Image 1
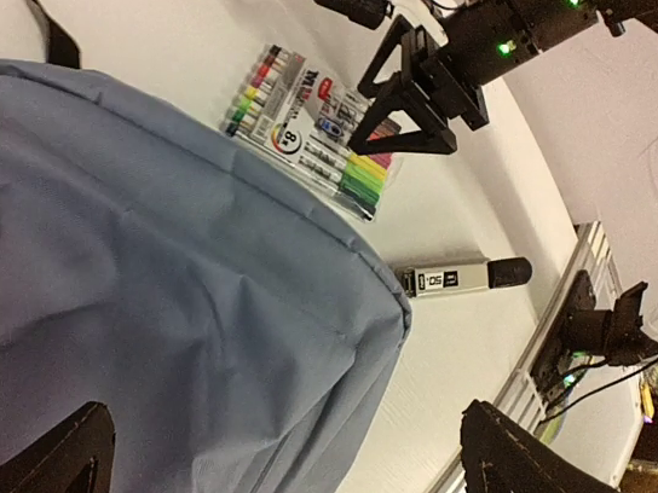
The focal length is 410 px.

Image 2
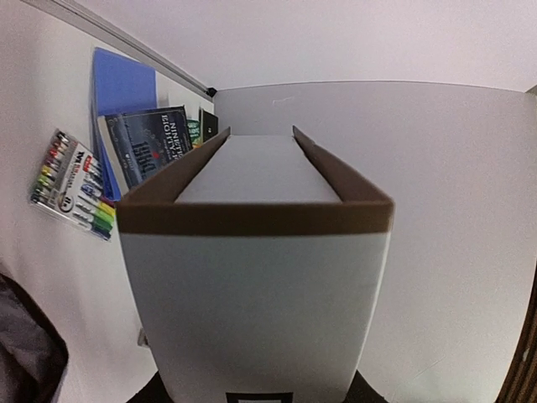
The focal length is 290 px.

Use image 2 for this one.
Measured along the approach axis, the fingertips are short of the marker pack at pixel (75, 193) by 8.6 inches.
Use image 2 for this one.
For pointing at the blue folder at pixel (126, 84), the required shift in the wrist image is up.
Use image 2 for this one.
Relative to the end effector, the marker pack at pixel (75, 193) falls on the left.
